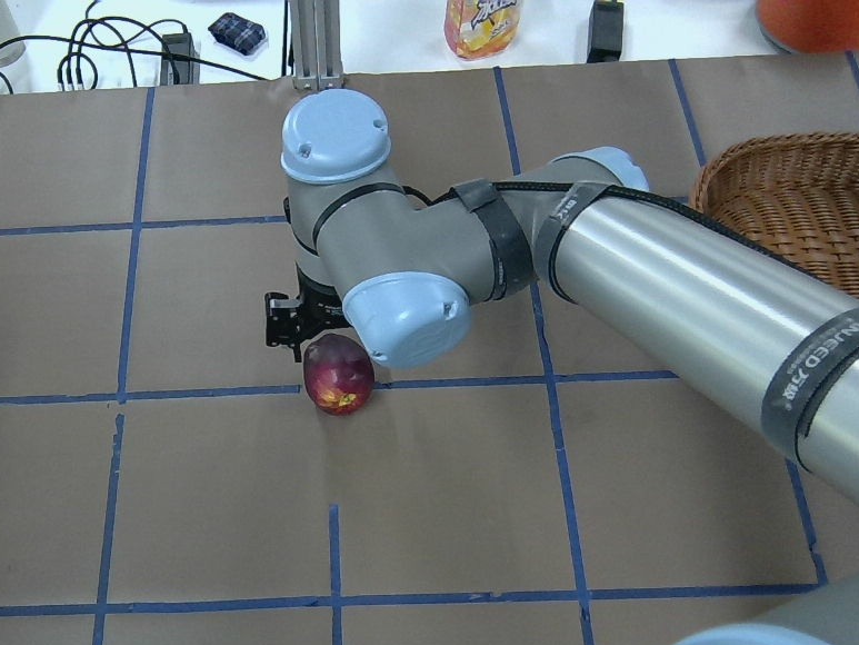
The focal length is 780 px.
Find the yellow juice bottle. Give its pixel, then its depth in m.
(473, 29), 1.144 m
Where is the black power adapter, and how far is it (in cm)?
(605, 42), 115.2 cm
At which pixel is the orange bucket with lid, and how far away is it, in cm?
(801, 26), 110.5 cm
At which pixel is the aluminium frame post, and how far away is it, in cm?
(317, 60), 102.5 cm
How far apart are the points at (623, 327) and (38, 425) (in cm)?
66.4
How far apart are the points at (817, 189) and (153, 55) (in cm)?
93.9
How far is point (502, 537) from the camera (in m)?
0.804
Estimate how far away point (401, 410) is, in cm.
86.7
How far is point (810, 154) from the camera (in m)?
0.911
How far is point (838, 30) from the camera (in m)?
1.090
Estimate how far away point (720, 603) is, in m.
0.767
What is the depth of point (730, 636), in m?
0.228
